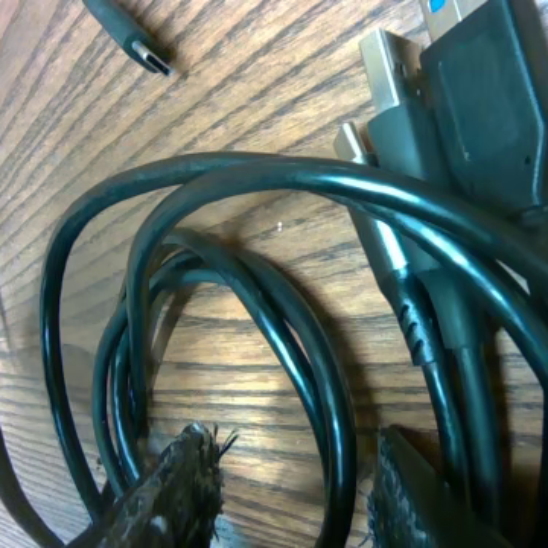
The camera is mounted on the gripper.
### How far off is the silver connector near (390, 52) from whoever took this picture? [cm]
about 8.0 centimetres

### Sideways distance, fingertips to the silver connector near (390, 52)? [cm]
right: 1.4 centimetres

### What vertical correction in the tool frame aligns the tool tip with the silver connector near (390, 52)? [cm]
up: 7.0 centimetres

